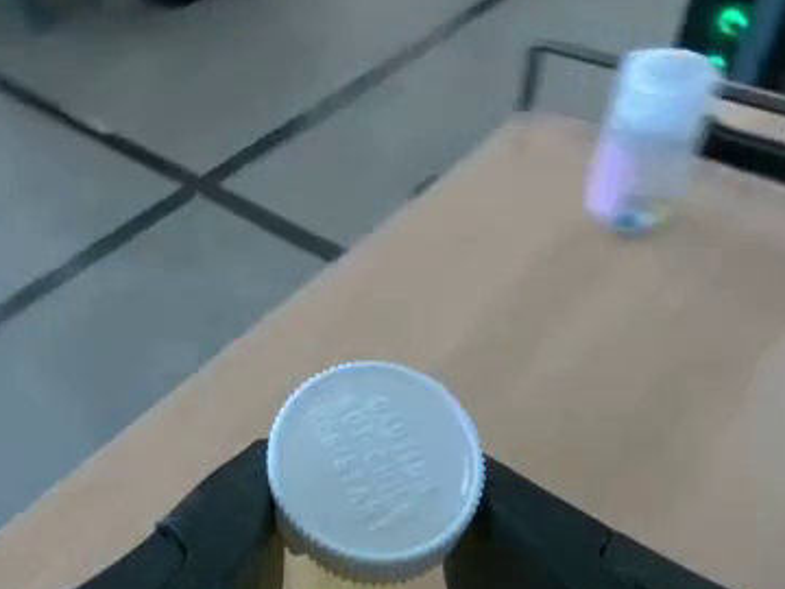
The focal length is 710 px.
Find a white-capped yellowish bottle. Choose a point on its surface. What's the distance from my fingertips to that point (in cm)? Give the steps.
Where the fingertips would meet: pixel (373, 476), depth ≈ 11.0 cm
White-capped yellowish bottle: pixel (373, 478), depth ≈ 8.4 cm
Forward = object depth − fingertip depth = 8.4 − 11.0 = -2.6 cm
Right of the fingertips ≈ -0.2 cm
Down from the fingertips ≈ -0.4 cm
Straight-line distance = √(forward² + right² + down²) = √((-2.6)² + (-0.2)² + (-0.4)²) = 2.6 cm
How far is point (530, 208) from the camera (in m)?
0.297
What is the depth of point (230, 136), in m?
2.255
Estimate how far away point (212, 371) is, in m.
0.246
